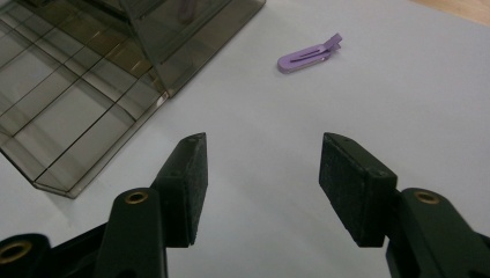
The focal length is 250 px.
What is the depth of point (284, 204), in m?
0.156
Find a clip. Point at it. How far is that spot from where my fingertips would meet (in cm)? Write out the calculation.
Where the fingertips would meet: at (264, 158), depth ≈ 11.2 cm
Clip: at (316, 55), depth ≈ 20.1 cm
Forward = object depth − fingertip depth = 20.1 − 11.2 = 8.9 cm
Right of the fingertips ≈ 4.9 cm
Down from the fingertips ≈ -7.6 cm
Straight-line distance = √(forward² + right² + down²) = √(8.9² + 4.9² + (-7.6)²) = 12.7 cm
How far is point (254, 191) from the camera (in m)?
0.160
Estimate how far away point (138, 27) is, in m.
0.138
